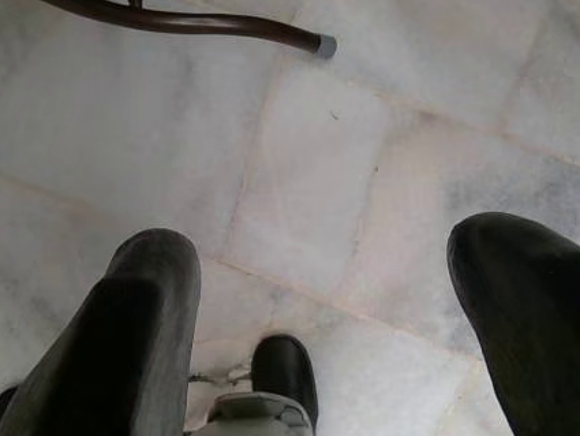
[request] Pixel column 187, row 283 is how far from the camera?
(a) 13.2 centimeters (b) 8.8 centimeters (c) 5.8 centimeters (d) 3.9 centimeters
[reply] (b) 8.8 centimeters
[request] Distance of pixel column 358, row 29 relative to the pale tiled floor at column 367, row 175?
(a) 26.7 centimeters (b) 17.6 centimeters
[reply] (b) 17.6 centimeters
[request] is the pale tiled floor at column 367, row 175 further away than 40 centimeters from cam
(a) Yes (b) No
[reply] (a) Yes
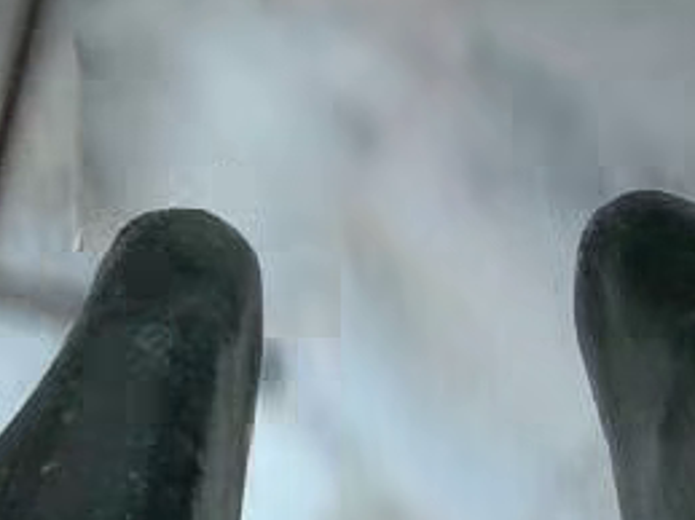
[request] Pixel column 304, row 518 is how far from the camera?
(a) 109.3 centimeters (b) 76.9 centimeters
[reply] (b) 76.9 centimeters
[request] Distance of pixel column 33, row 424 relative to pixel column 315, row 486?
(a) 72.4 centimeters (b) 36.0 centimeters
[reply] (a) 72.4 centimeters
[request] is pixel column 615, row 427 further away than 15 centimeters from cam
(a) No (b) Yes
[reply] (a) No
